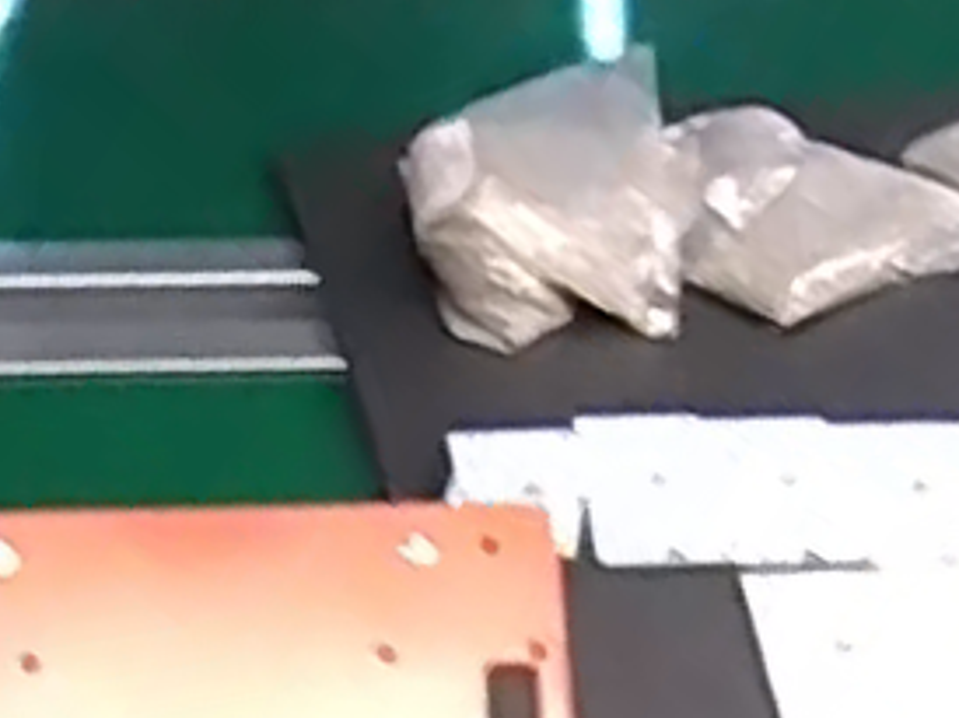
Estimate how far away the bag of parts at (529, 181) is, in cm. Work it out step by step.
Edge pixels: (642, 45), (642, 336)
Physical span ~ 12.5 cm
Span in the image = 336 - 45 = 291 px
Focal length ~ 2120 px
Distance from the camera = focal length * physical span / span in the image = 2120 * 12.5 / 291 = 91.1 cm
